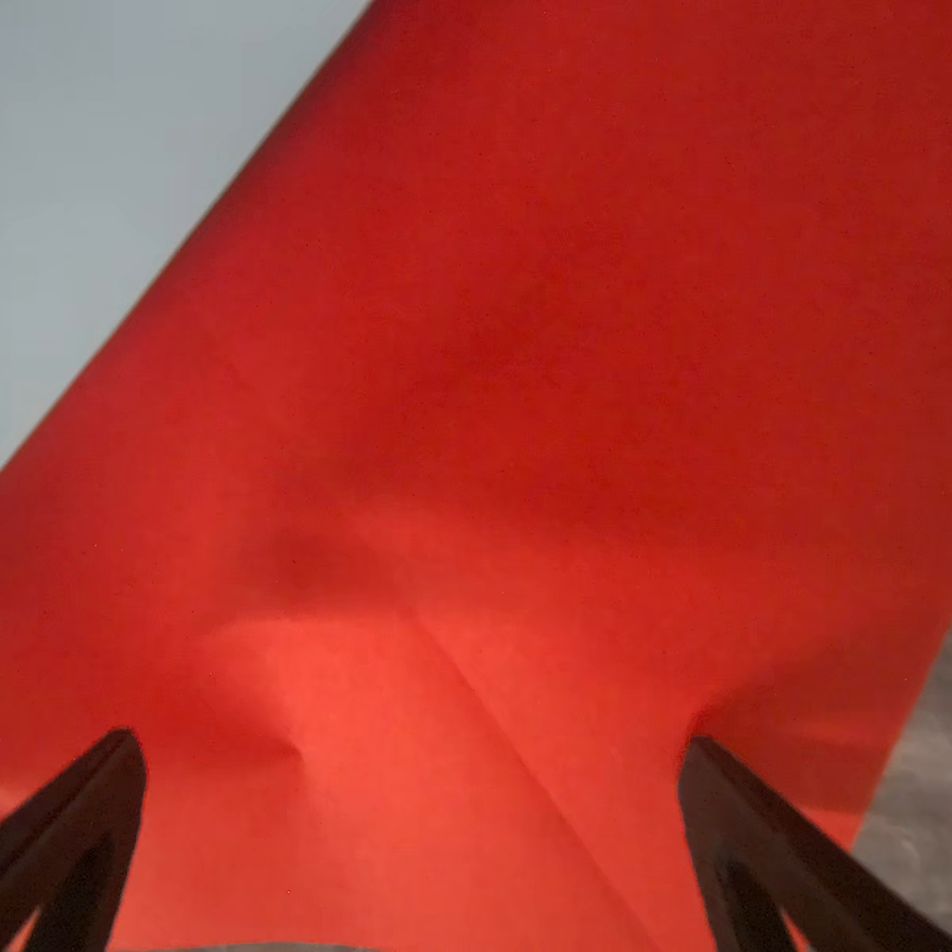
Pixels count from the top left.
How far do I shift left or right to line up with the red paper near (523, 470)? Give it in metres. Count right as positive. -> 0.020
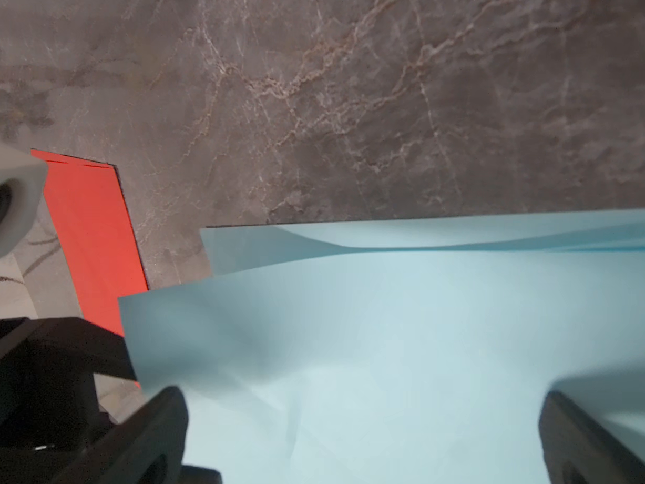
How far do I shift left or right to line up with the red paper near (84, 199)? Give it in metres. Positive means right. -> -0.213
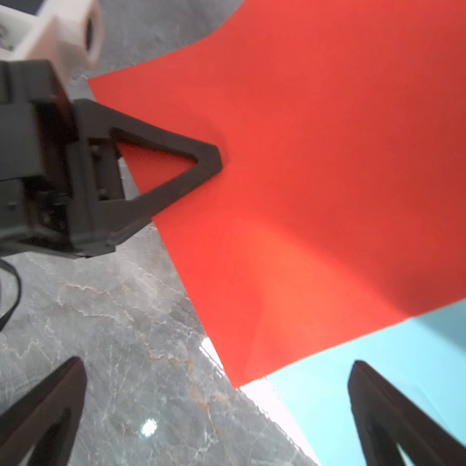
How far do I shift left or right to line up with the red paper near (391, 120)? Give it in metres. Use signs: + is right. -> 0.083
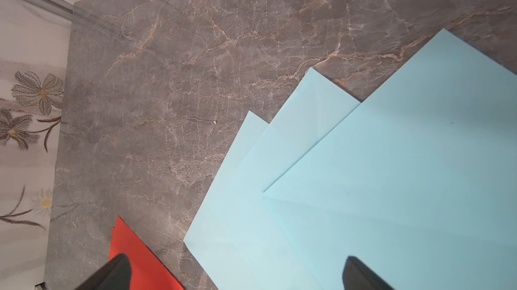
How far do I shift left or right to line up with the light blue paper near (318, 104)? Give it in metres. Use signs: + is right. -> 0.077
